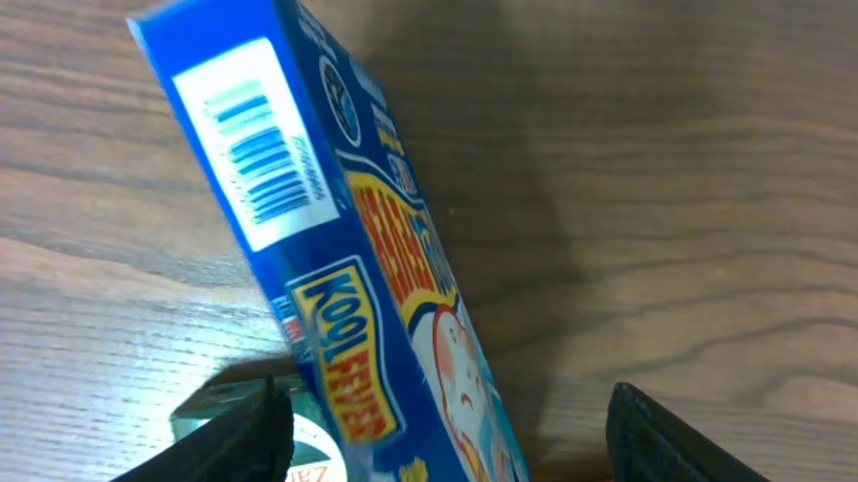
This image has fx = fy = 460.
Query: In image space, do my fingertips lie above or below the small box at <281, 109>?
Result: below
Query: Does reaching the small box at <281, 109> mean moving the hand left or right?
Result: left
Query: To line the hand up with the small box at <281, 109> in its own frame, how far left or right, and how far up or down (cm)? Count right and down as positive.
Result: (-3.0, -6.0)
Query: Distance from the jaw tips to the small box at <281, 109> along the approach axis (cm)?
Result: 1.2
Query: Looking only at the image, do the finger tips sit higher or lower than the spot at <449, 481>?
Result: higher
